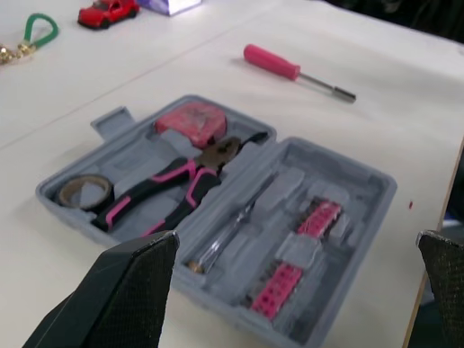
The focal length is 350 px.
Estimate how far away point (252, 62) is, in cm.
48.9
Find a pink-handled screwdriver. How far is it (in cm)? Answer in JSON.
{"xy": [257, 56], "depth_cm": 48.1}
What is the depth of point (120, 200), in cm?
26.9
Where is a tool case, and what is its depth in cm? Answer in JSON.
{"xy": [281, 279], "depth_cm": 24.2}
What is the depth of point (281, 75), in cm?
47.7
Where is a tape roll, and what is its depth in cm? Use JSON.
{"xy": [89, 192], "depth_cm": 28.0}
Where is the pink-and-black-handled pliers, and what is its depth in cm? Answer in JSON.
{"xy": [200, 170], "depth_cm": 30.6}
